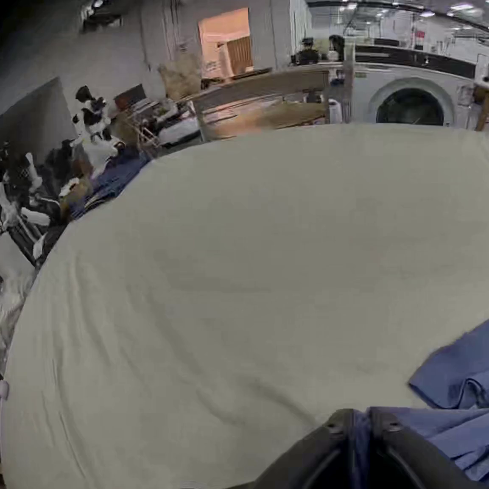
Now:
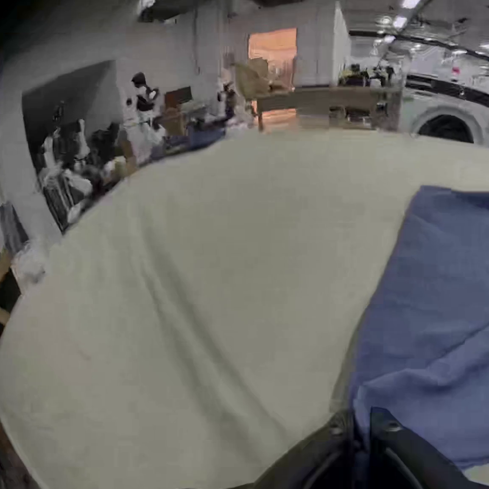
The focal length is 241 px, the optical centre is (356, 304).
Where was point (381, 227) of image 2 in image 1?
[262, 405]
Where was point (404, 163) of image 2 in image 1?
[331, 201]
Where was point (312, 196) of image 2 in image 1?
[187, 328]
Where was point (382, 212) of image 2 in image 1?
[268, 362]
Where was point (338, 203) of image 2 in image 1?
[213, 345]
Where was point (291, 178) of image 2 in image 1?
[172, 276]
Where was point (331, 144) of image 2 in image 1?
[246, 170]
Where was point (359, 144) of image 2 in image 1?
[282, 163]
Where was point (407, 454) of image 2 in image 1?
on the gripper
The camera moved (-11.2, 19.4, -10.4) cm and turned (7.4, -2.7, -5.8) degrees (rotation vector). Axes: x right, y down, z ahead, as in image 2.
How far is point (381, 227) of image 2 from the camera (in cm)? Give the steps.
Same point in image 1: (262, 405)
Lens distortion: too large to triangulate
Estimated depth ≈ 28.1 cm
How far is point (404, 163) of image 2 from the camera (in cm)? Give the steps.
Same point in image 1: (331, 201)
Lens distortion: too large to triangulate
Estimated depth ≈ 46.1 cm
